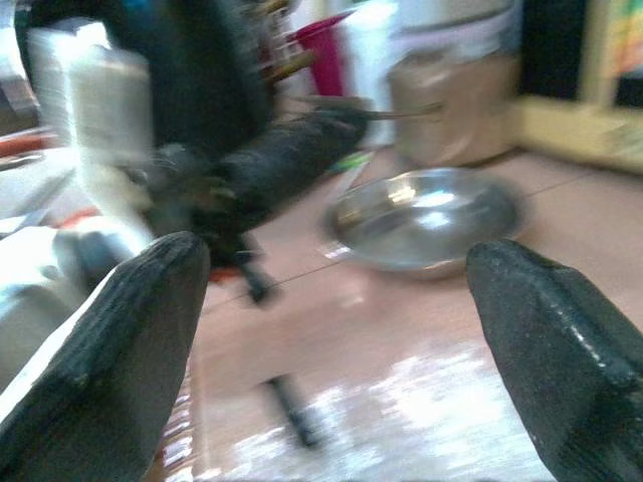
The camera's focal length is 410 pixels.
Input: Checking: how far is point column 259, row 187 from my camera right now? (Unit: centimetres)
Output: 18.7
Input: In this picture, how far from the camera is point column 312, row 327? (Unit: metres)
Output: 0.275
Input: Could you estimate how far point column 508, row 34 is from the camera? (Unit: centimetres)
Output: 38.4
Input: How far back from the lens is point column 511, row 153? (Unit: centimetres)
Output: 43.0
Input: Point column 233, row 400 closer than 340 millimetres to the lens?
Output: yes
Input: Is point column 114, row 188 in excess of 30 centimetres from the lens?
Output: no
